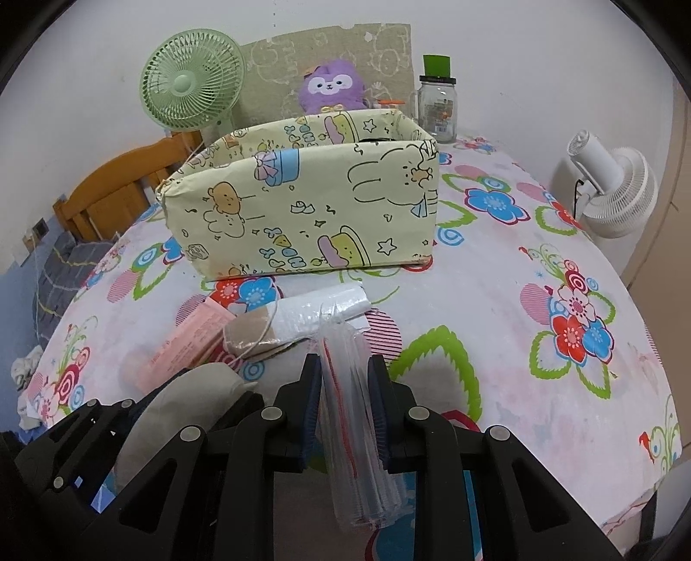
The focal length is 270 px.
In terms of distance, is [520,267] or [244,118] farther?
[244,118]

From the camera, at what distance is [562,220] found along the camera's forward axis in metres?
0.231

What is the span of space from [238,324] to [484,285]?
175mm

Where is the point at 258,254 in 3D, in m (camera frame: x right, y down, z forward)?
(-0.063, -0.030, 0.188)

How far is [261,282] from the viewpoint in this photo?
0.206 metres

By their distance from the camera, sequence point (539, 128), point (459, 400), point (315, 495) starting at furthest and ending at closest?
1. point (539, 128)
2. point (459, 400)
3. point (315, 495)

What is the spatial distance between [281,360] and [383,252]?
101mm

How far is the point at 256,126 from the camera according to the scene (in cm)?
23.9

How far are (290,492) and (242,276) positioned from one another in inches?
6.55

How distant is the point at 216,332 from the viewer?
16.7cm

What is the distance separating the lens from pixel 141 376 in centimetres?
15.3

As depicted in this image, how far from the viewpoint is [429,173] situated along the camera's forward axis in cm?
14.0

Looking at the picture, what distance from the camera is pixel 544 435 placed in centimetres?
10.0

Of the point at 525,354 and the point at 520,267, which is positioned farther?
the point at 520,267

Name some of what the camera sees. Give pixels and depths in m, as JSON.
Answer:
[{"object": "grey pouch", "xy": [181, 401], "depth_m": 0.093}]

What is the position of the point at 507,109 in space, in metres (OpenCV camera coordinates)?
(0.409, -0.466, 0.446)

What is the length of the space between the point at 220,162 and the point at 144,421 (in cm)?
24.2

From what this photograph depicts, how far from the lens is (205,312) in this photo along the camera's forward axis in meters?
0.180
